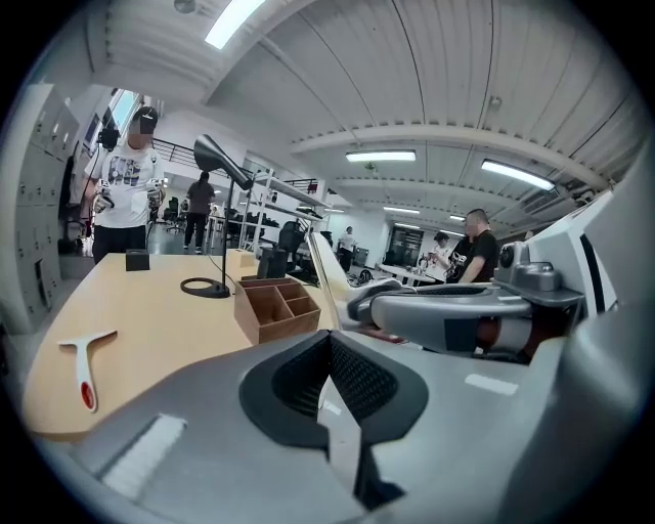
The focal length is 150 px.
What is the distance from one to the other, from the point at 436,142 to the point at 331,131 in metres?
4.446

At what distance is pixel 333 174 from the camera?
33.023ft

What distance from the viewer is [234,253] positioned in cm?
225.0

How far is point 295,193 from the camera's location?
7768 mm

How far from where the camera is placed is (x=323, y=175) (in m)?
9.945

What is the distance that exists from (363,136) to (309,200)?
14.980ft

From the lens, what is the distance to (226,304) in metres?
1.150

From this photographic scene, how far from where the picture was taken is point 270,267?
161.7 cm

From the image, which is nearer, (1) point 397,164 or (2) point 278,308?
(2) point 278,308

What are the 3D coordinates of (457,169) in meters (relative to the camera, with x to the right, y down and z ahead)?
(6.198, -4.498, 5.630)

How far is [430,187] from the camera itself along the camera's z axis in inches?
314.47

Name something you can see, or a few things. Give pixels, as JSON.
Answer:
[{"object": "squeegee", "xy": [84, 358]}]

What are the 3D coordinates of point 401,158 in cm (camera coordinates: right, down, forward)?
(276.1, -405.6, 511.1)

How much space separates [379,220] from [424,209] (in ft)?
13.276

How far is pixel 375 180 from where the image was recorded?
9458mm

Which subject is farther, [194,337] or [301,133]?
[301,133]

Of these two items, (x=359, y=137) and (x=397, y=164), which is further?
(x=397, y=164)

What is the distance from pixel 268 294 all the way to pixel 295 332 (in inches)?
13.10
